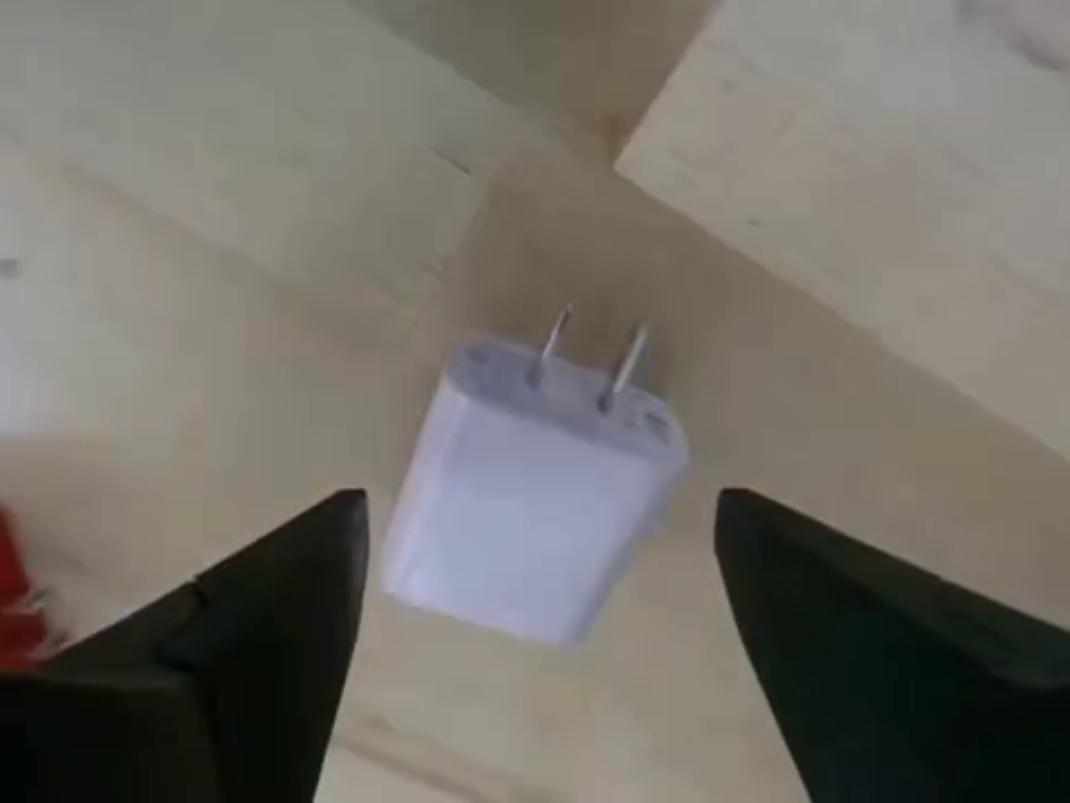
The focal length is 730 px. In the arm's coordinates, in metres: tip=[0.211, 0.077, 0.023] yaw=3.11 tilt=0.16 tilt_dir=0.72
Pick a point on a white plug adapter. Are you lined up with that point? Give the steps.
White plug adapter: at (533, 482)
Going straight down, the gripper lands at: (555, 519)
Error right in the image ≈ -0.003 m
Error up in the image ≈ 0.008 m
Image right, in the arm's axes = (cos(yaw), sin(yaw)) = (cos(3.11), sin(3.11)) = (-1.000, 0.032)
Image up, in the arm's axes = (-sin(yaw), cos(yaw)) = (-0.032, -1.000)
Move = error right × image right + error up × image up = -0.003 × (-1.000, 0.032) + 0.008 × (-0.032, -1.000) = (0.003, -0.008) m
Goal = tip + move = (0.211, 0.077) + (0.003, -0.008) = (0.214, 0.069) m
Distance to move = √(0.003² + (-0.008)²) = 0.009 m
Lined up (within 0.02 m)? 0.009 < 0.02, so yes
